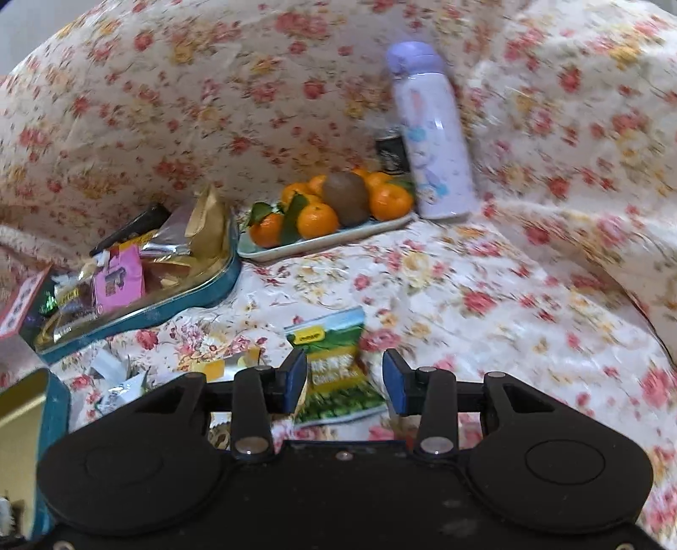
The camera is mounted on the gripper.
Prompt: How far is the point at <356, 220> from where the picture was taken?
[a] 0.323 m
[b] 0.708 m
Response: [a]

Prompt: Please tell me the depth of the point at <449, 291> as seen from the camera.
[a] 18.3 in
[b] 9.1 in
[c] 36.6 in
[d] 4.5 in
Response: [b]

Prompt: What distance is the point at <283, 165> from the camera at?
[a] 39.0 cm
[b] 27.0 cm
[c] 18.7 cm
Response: [a]

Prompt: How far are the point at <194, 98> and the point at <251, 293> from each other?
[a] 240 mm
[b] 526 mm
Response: [a]

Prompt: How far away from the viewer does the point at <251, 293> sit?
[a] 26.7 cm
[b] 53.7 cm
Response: [a]

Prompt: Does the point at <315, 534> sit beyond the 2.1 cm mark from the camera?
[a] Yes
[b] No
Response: [a]

